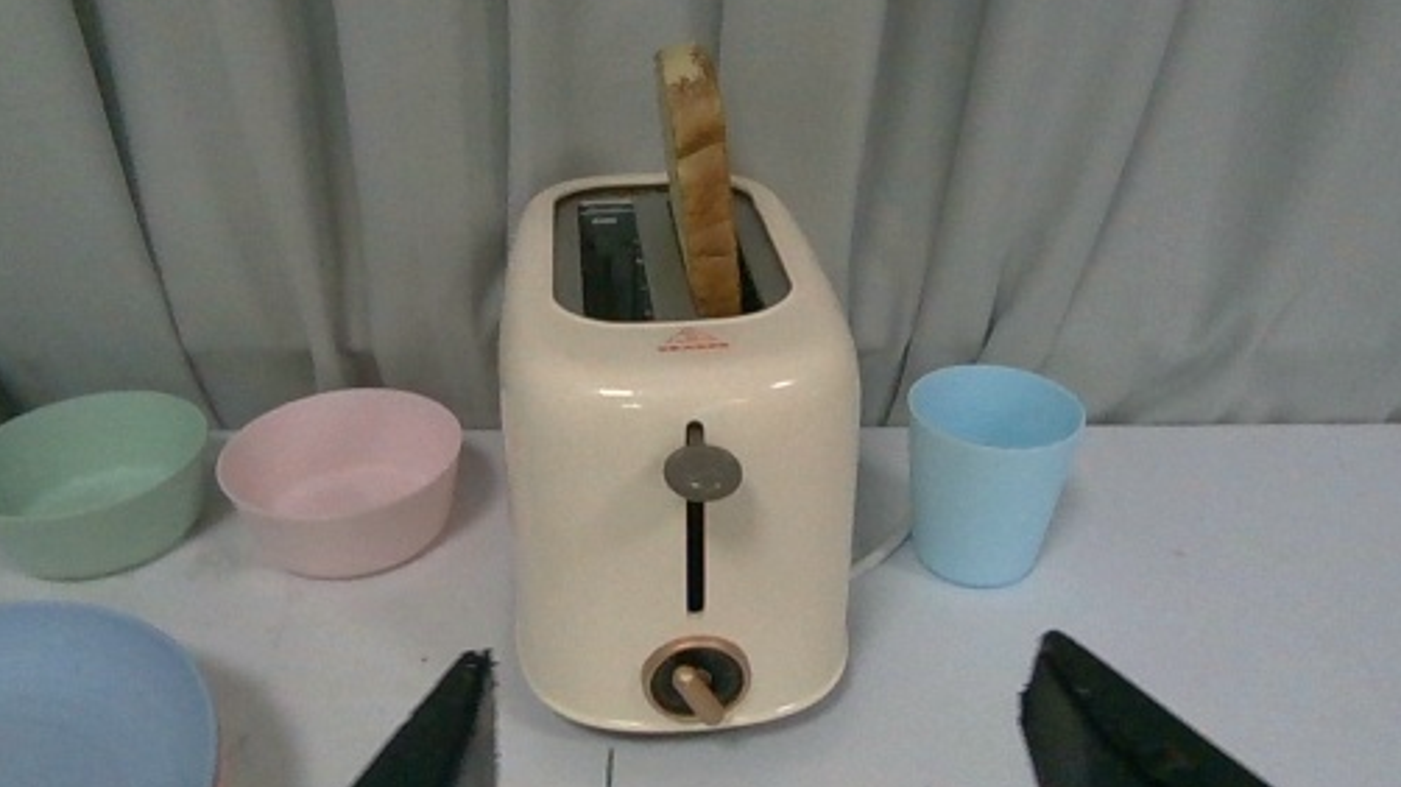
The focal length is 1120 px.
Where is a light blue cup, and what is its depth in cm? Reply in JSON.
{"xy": [1000, 512], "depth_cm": 47.8}
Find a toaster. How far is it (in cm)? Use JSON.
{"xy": [679, 445], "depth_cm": 35.6}
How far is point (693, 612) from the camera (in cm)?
38.5
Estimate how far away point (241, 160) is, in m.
0.543
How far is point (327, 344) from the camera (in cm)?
58.0
